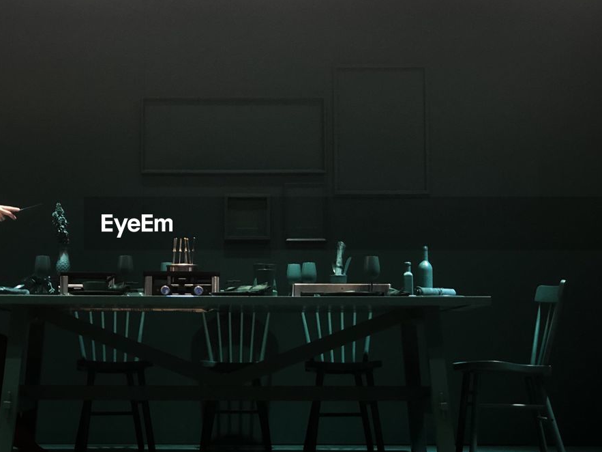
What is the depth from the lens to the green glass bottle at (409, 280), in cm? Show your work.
Edge pixels: (408, 261), (408, 294)
Real size across the line of sight ≈ 17.3 cm
Size in the image = 294 - 261 = 33 px
Focal length ≈ 940 px
Depth = focal length · real size / size in the image = 940 · 17.3 / 33 = 492.8 cm
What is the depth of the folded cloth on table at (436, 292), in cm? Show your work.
Edge pixels: (415, 290), (456, 292)
Real size across the line of sight ≈ 20.7 cm
Size in the image = √((456 - 415)² + (292 - 290)²) = 41 px
Depth = focal length · real size / size in the image = 940 · 20.7 / 41 = 474.6 cm
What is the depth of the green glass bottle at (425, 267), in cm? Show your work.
Edge pixels: (424, 245), (426, 288)
Real size across the line of sight ≈ 23.3 cm
Size in the image = √((426 - 424)² + (288 - 245)²) = 43 px
Depth = focal length · real size / size in the image = 940 · 23.3 / 43 = 509.3 cm
